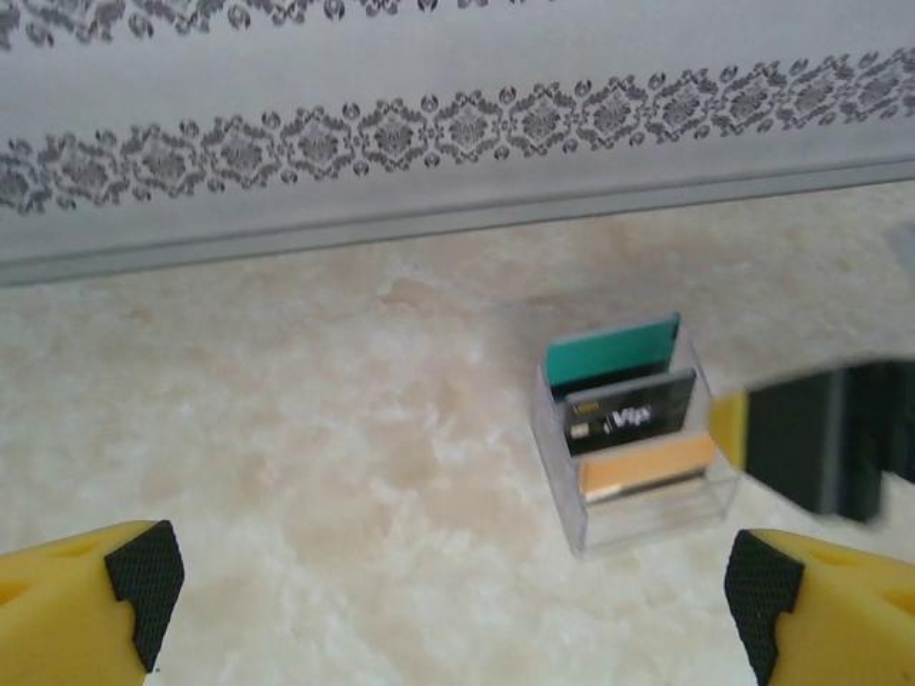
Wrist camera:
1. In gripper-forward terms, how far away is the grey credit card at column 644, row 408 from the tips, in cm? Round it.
24 centimeters.
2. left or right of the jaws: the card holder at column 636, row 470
Right.
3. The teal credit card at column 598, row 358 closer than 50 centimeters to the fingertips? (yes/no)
Yes.
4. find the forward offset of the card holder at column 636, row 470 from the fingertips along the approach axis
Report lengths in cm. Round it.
21 centimeters.
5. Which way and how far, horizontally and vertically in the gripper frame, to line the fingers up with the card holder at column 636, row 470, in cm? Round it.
Right by 12 centimeters, down by 15 centimeters.
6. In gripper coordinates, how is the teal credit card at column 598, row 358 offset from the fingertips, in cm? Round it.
Right by 9 centimeters, down by 9 centimeters, forward by 25 centimeters.
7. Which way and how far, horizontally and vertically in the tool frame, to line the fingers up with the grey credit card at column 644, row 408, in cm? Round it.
Right by 12 centimeters, down by 12 centimeters.
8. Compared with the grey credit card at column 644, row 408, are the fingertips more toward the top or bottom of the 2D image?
Bottom.
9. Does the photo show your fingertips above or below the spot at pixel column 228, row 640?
Above.
